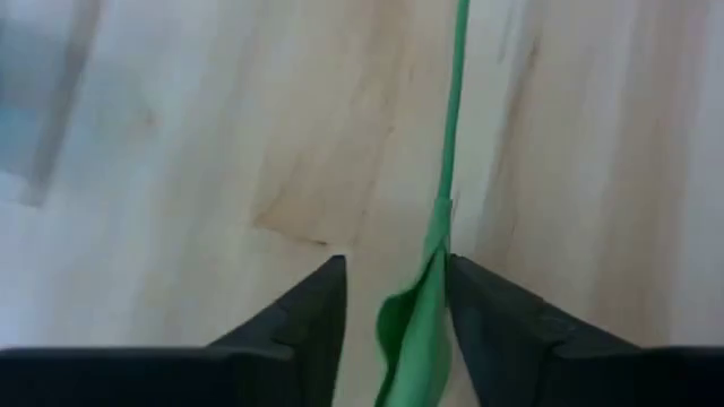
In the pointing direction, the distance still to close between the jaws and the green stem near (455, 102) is 6 cm.
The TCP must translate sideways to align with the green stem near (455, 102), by 3 cm right.
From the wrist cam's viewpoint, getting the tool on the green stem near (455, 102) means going up.
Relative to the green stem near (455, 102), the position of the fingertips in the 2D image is lower.
